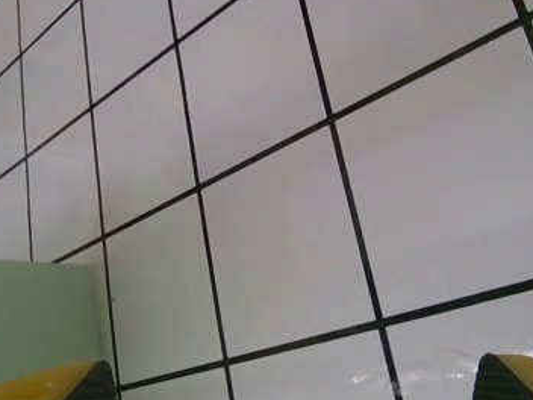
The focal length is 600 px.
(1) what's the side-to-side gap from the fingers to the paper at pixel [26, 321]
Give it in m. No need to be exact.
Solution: Left by 0.16m.
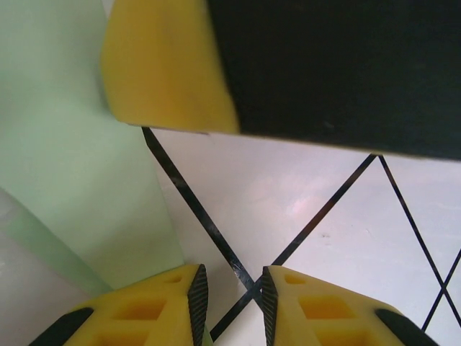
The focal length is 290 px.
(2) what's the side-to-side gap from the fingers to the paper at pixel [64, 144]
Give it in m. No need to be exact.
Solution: Left by 0.05m.
